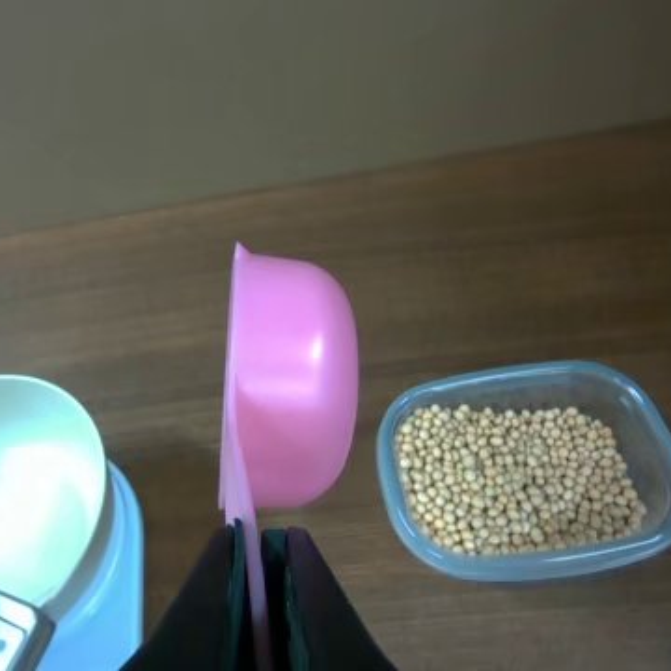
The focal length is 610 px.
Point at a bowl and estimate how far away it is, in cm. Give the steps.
Location: (586, 384)
Edge pixels: (522, 365), (548, 576)
Span in the image = sqrt((548 - 522)^2 + (576 - 365)^2) = 213 px
True span: about 12.3 cm
Distance = focal length * true span / span in the image = 610 * 12.3 / 213 = 35.2 cm
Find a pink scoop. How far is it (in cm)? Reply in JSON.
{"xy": [291, 390], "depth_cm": 10.3}
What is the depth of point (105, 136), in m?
0.55
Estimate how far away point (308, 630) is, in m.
0.06
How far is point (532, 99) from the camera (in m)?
0.56
